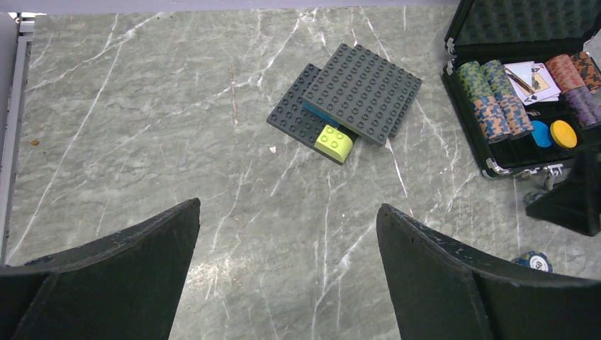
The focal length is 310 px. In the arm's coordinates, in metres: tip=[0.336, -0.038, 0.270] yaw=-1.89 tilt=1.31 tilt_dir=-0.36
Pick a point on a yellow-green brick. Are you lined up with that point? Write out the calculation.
Yellow-green brick: at (334, 143)
Spot straight below the gripper: (265, 268)
Error right in the image ≈ 0.085 m
Error up in the image ≈ 0.164 m
Image right, in the arm's axes = (cos(yaw), sin(yaw)) = (cos(-1.89), sin(-1.89)) = (-0.314, -0.949)
Image up, in the arm's axes = (-sin(yaw), cos(yaw)) = (0.949, -0.314)
Move = error right · image right + error up · image up = 0.085 · (-0.314, -0.949) + 0.164 · (0.949, -0.314) = (0.129, -0.132) m
Goal = tip + move = (0.336, -0.038) + (0.129, -0.132) = (0.465, -0.170) m
Distance to move = √(0.129² + (-0.132)²) = 0.185 m
Lined up (within 0.02 m)? 0.185 ≥ 0.02, so no
